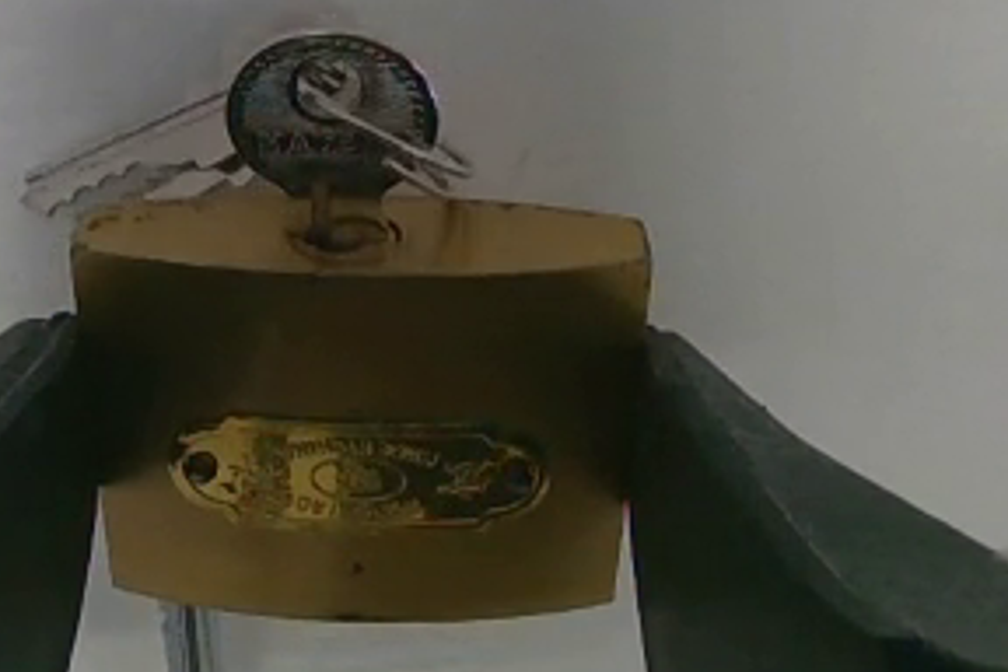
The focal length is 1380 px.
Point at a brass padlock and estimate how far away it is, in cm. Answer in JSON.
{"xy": [372, 428], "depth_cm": 13.4}
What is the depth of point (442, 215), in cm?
13.5
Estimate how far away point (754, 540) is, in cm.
8.9
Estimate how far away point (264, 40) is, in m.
0.156
